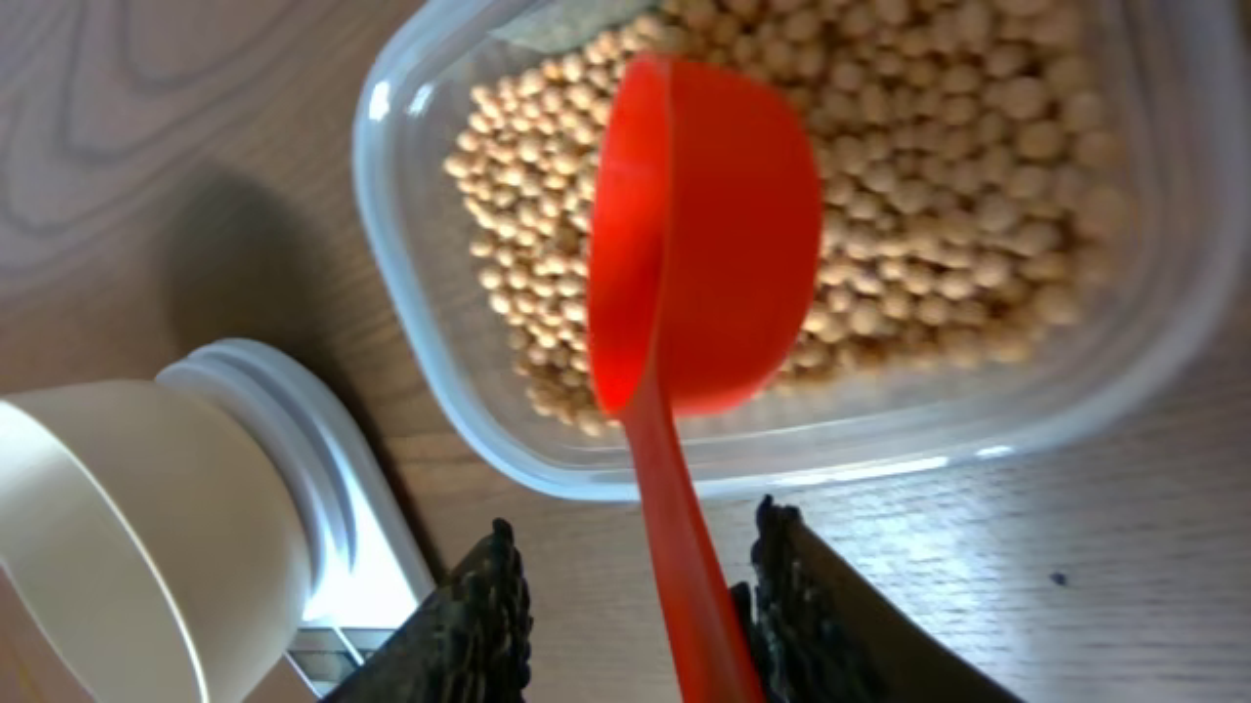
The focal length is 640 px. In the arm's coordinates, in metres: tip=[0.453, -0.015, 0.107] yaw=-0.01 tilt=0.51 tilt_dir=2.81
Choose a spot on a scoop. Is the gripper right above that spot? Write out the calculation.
Scoop: pixel (706, 217)
Going straight down, the gripper lands at: (728, 454)
Error right in the image ≈ 0.002 m
Error up in the image ≈ 0.052 m
Image right, in the arm's axes = (cos(yaw), sin(yaw)) = (cos(-0.01), sin(-0.01)) = (1.000, -0.010)
Image up, in the arm's axes = (-sin(yaw), cos(yaw)) = (0.010, 1.000)
Move = error right * image right + error up * image up = 0.002 * (1.000, -0.010) + 0.052 * (0.010, 1.000) = (0.003, 0.052) m
Target = tip + move = (0.453, -0.015) + (0.003, 0.052) = (0.456, 0.037) m
Length of the move = sqrt(0.003^2 + 0.052^2) = 0.052 m
Lined up (within 0.02 m)? 0.052 >= 0.02, so no
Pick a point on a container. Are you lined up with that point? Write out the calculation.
Container: pixel (902, 422)
Going straight down, the gripper lands at: (728, 454)
Error right in the image ≈ 0.033 m
Error up in the image ≈ 0.012 m
Image right, in the arm's axes = (cos(yaw), sin(yaw)) = (cos(-0.01), sin(-0.01)) = (1.000, -0.010)
Image up, in the arm's axes = (-sin(yaw), cos(yaw)) = (0.010, 1.000)
Move = error right * image right + error up * image up = 0.033 * (1.000, -0.010) + 0.012 * (0.010, 1.000) = (0.033, 0.012) m
Target = tip + move = (0.453, -0.015) + (0.033, 0.012) = (0.486, -0.003) m
Length of the move = sqrt(0.033^2 + 0.012^2) = 0.035 m
Lined up (within 0.02 m)? 0.035 >= 0.02, so no
